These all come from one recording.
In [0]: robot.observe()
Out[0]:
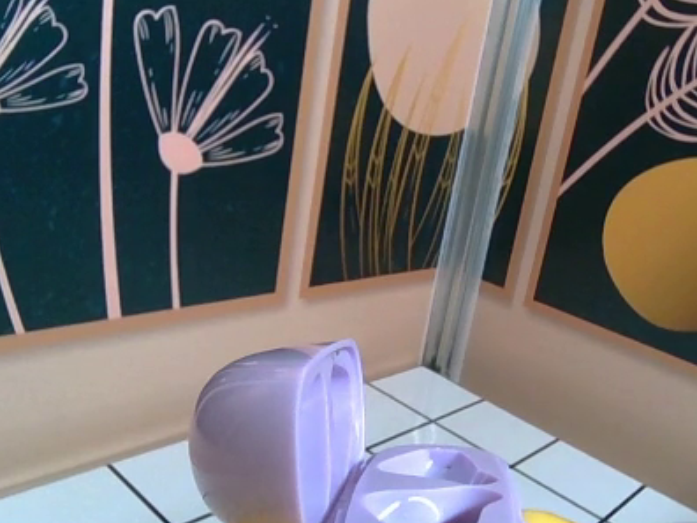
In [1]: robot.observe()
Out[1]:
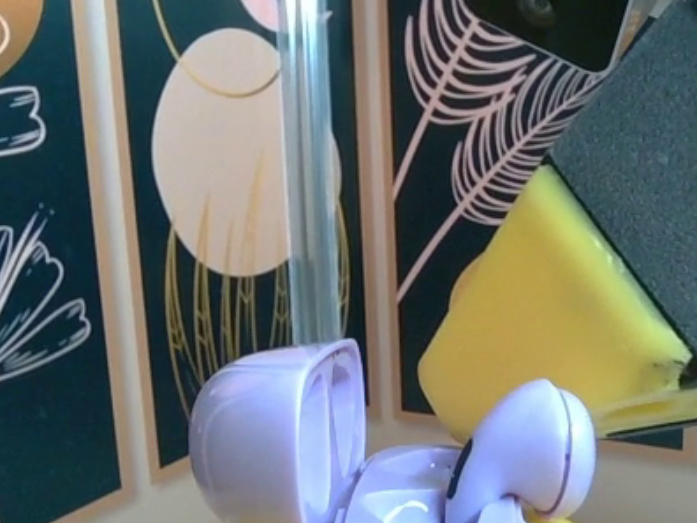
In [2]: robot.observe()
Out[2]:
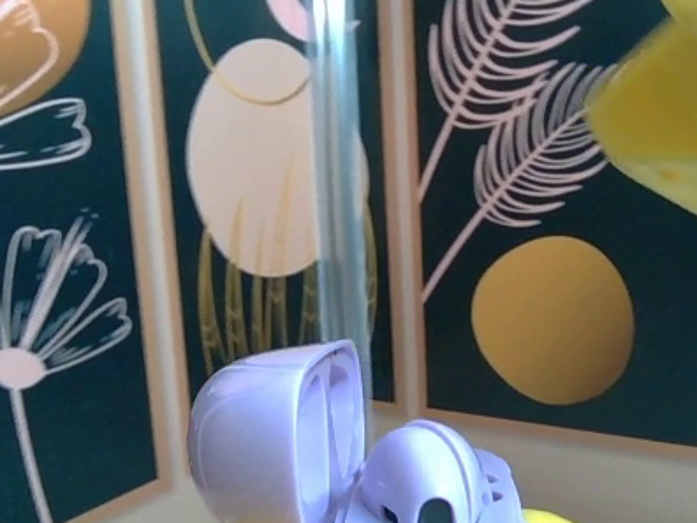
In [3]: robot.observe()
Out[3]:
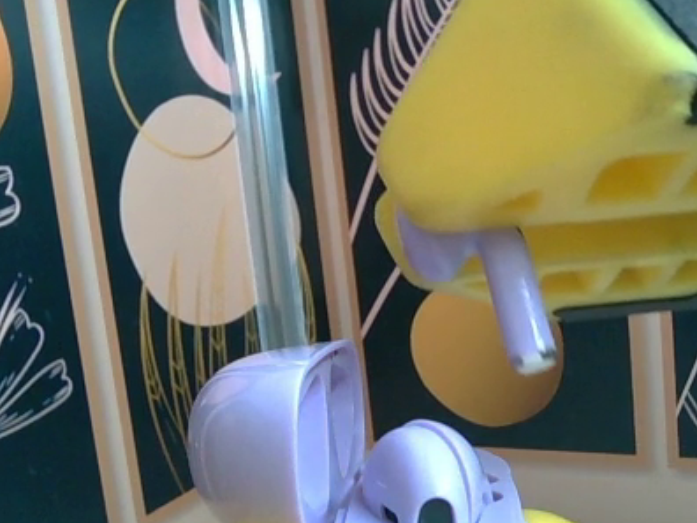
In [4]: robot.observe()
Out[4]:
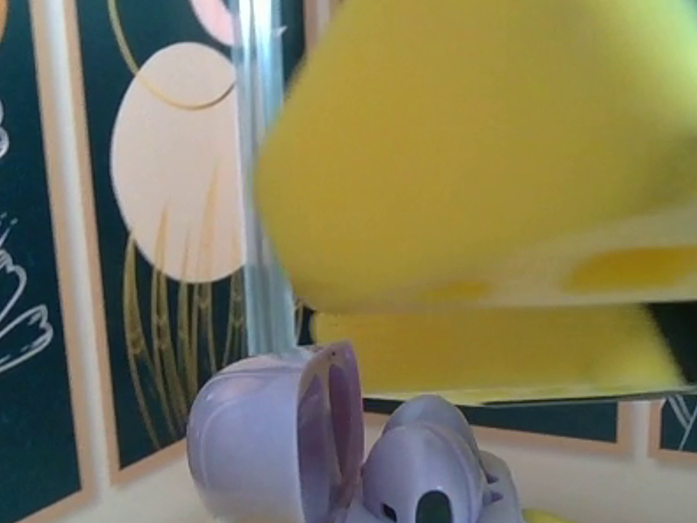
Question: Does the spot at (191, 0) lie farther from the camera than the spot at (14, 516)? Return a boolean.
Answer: True

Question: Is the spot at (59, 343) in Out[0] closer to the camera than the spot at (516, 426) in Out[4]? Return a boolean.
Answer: True

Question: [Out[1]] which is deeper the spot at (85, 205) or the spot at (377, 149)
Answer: The spot at (377, 149)

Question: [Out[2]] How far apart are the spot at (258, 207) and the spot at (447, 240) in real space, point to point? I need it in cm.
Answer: 20.9 centimeters

